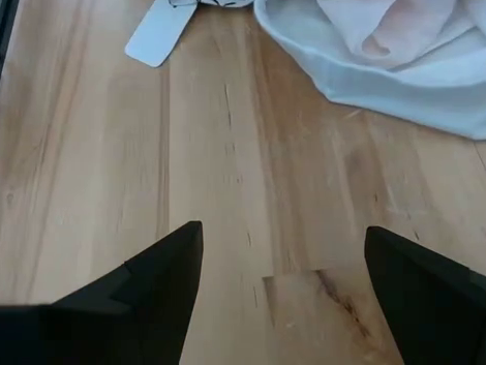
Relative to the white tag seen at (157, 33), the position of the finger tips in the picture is lower.
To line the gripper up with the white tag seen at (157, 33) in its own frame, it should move 7 centimeters left and 7 centimeters up.
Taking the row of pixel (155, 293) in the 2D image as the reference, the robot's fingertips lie above it.
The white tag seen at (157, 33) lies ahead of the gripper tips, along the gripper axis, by 14 centimeters.
